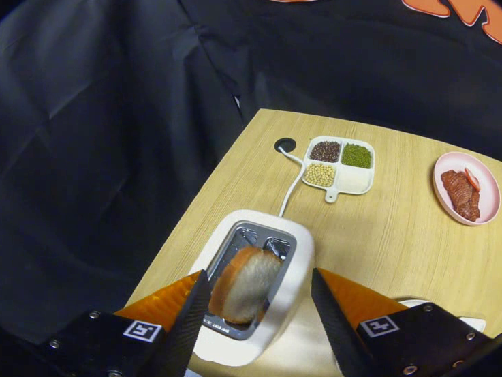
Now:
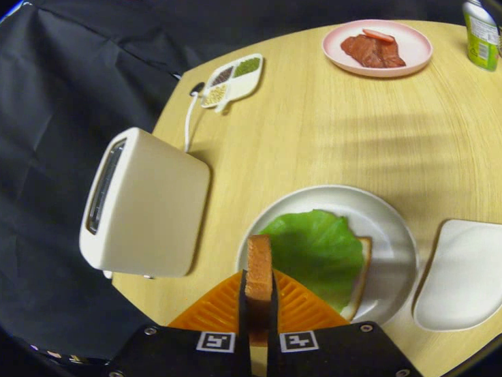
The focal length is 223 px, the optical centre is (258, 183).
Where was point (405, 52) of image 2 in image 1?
[482, 203]
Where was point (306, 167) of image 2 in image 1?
[398, 287]
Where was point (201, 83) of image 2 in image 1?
[289, 140]
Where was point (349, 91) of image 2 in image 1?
[439, 227]
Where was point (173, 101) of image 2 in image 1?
[246, 142]
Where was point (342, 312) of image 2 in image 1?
hidden
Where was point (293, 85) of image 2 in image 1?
[399, 201]
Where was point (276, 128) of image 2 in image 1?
[381, 243]
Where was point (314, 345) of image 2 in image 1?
on the gripper
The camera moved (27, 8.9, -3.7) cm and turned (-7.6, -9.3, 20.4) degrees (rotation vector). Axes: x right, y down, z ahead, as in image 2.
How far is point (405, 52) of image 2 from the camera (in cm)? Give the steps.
Same point in image 1: (482, 203)
Lens distortion: too large to triangulate
Depth by eye ≈ 26.0 cm
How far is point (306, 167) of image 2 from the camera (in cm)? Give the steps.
Same point in image 1: (398, 287)
Lens distortion: too large to triangulate
Depth by eye ≈ 29.7 cm
